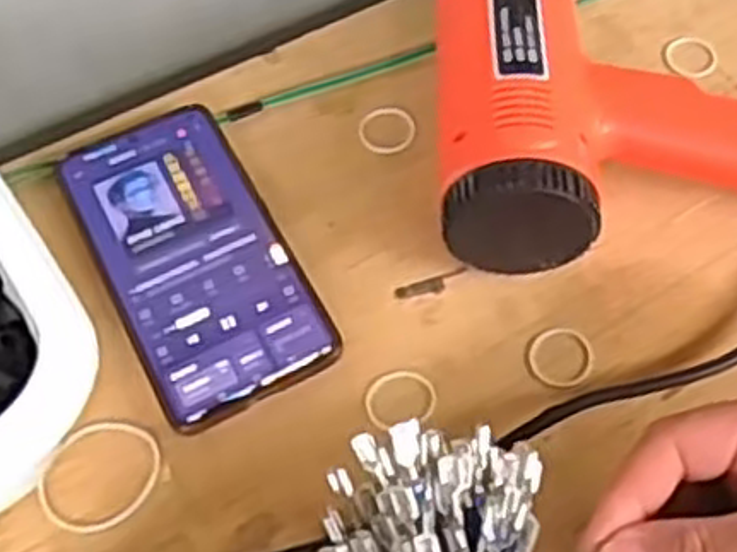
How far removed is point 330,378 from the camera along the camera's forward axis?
0.487 metres

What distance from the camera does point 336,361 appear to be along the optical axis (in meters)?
0.491

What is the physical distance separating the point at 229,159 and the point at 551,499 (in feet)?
0.744

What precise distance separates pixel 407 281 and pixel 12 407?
7.03 inches

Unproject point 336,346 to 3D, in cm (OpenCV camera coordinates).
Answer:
(-1.2, 3.0, 49.2)

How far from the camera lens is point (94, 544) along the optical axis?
46.4 centimetres

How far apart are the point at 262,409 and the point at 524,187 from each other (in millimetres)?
146

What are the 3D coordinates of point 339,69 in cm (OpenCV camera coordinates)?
(-1.4, -11.5, 60.5)

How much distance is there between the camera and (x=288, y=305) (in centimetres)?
50.1

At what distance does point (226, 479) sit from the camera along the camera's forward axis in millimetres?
468

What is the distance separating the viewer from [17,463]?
41.5 centimetres

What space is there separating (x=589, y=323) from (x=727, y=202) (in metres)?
0.102

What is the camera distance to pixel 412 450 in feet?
1.134

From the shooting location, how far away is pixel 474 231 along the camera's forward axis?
475mm

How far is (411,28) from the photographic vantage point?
2.000 ft

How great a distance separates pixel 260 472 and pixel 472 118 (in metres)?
0.173

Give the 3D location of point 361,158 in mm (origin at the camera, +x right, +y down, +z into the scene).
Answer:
(-2, -61, 556)
